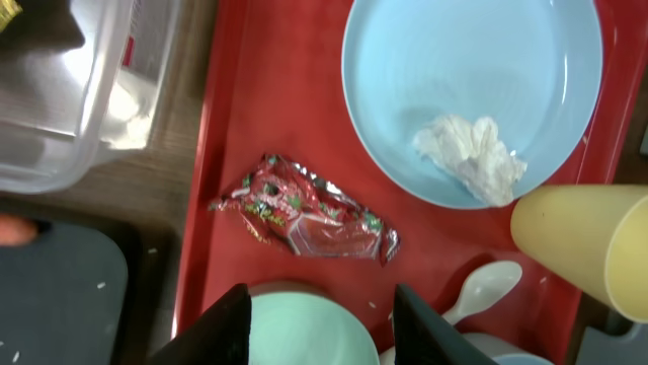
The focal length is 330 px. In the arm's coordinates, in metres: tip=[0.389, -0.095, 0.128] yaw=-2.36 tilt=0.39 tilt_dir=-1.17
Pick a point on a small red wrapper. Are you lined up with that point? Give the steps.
Small red wrapper: pixel (302, 217)
Going straight down, the gripper lands at: (295, 220)
Error right in the picture: about 0.004 m
Error up in the picture: about 0.001 m
Picture right, in the arm's axes = (cos(yaw), sin(yaw)) = (cos(-2.36), sin(-2.36)) = (-0.710, -0.704)
Picture up, in the arm's axes = (-sin(yaw), cos(yaw)) = (0.704, -0.710)
Move = error right * picture right + error up * picture up = 0.004 * (-0.710, -0.704) + 0.001 * (0.704, -0.710) = (-0.002, -0.004) m
Goal = tip + move = (0.389, -0.095) + (-0.002, -0.004) = (0.387, -0.099) m
Distance to move = sqrt((-0.002)^2 + (-0.004)^2) = 0.004 m
Lined up (within 0.02 m)? 0.004 < 0.02, so yes
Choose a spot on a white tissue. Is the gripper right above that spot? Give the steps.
White tissue: pixel (462, 146)
Going straight down, the gripper lands at: (295, 220)
Error right in the picture: about 0.103 m
Error up in the picture: about 0.047 m
Picture right, in the arm's axes = (cos(yaw), sin(yaw)) = (cos(-2.36), sin(-2.36)) = (-0.710, -0.704)
Picture up, in the arm's axes = (-sin(yaw), cos(yaw)) = (0.704, -0.710)
Move = error right * picture right + error up * picture up = 0.103 * (-0.710, -0.704) + 0.047 * (0.704, -0.710) = (-0.040, -0.106) m
Goal = tip + move = (0.389, -0.095) + (-0.040, -0.106) = (0.349, -0.201) m
Distance to move = sqrt((-0.040)^2 + (-0.106)^2) = 0.113 m
Lined up (within 0.02 m)? 0.113 >= 0.02, so no
